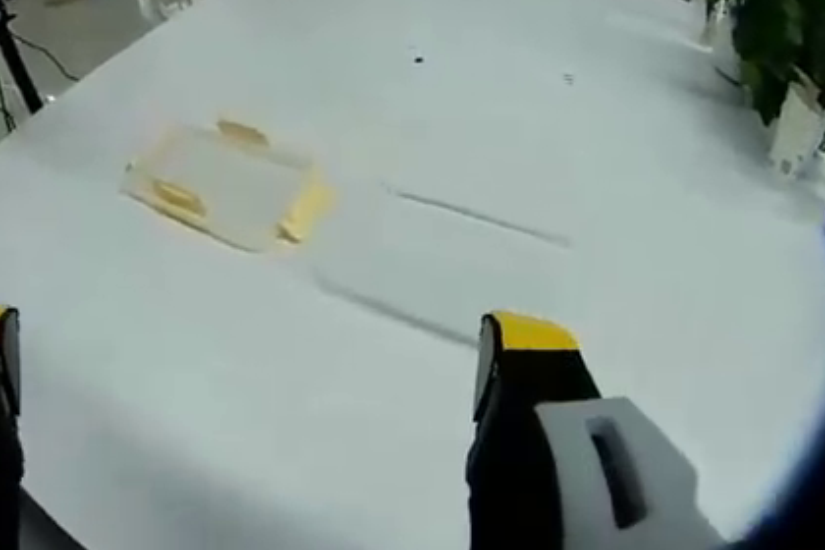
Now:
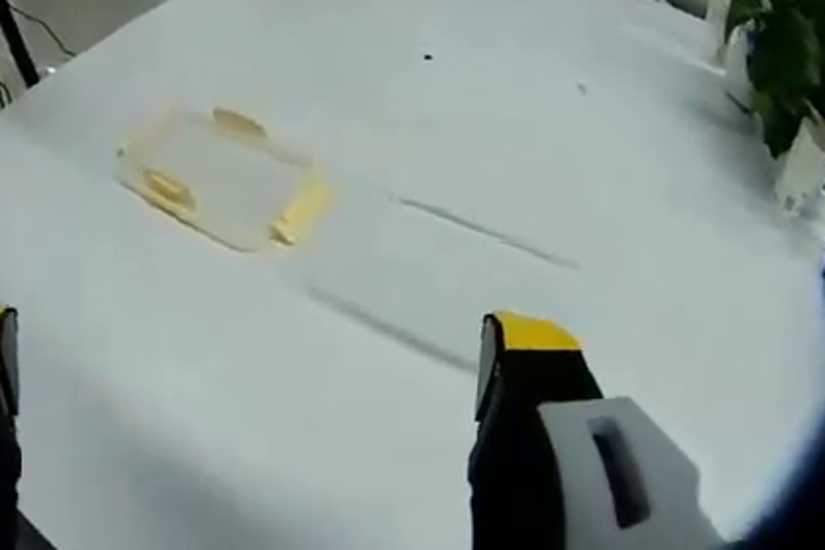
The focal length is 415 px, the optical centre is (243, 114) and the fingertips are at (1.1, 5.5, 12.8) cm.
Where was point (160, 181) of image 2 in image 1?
[169, 190]
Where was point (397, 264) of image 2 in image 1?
[400, 254]
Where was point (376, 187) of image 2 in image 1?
[375, 183]
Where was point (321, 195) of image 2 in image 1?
[319, 193]
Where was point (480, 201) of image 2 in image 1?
[475, 191]
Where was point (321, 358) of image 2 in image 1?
[332, 346]
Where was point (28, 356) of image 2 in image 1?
[31, 360]
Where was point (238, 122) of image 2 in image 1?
[241, 132]
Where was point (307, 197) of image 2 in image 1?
[306, 196]
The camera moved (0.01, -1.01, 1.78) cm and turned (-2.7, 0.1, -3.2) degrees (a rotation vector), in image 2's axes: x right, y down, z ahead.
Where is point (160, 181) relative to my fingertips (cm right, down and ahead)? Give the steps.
Same point in image 1: (169, 190)
Lens distortion: small
Without the rotation = (169, 190) rotated by (2.7, -0.1, 3.2) degrees = (165, 166)
Parallax in y = 166 - 181 = -15 px
Pixels from centre = 166 - 114 = 52 px
Depth = (focal length * move down - pixels from centre * move ahead) / parallax = (415 * (-1.01) - 52 * 1.78) / (-15) = (-419.15 - 92.56) / (-15) = -511.71 / (-15) = 34.1 cm
Right of the camera ~ -7.0 cm
Down from the camera ~ 5.6 cm
Offset = (right, down, depth) - fingertips = (-7.0, 5.6, 34.1) - (1.1, 5.5, 12.8) = (-8.1, 0.1, 21.3) cm
If I closed now, would that point be between the fingertips? no
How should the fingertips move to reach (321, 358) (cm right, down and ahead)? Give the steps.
Same point in image 1: (332, 346)
Lens distortion: too large to triangulate
Estimated depth ~ 22.1 cm
Right of the camera ~ 4.8 cm
Down from the camera ~ 15.0 cm
Offset = (right, down, depth) - fingertips = (4.8, 15.0, 22.1) - (1.1, 5.5, 12.8) = (3.7, 9.5, 9.3) cm
If I closed now, would that point be between the fingertips? no
